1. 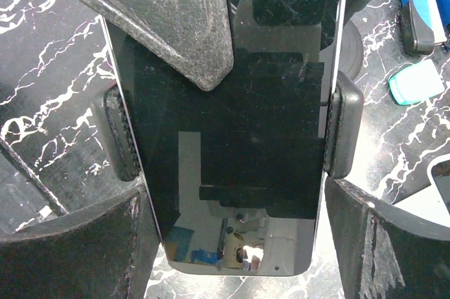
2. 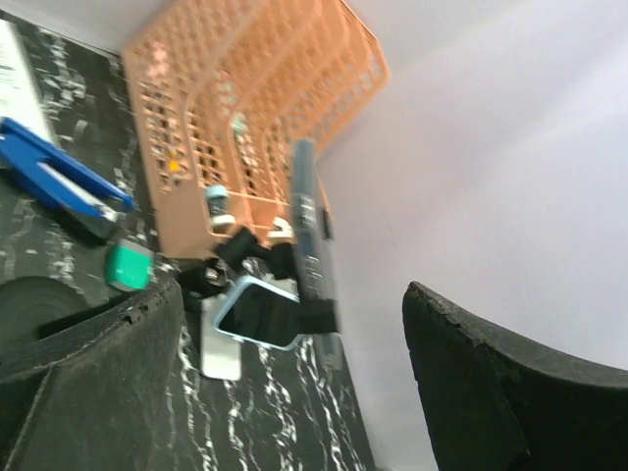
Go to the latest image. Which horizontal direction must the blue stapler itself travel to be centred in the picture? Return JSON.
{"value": "right"}

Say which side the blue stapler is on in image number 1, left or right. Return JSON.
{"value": "right"}

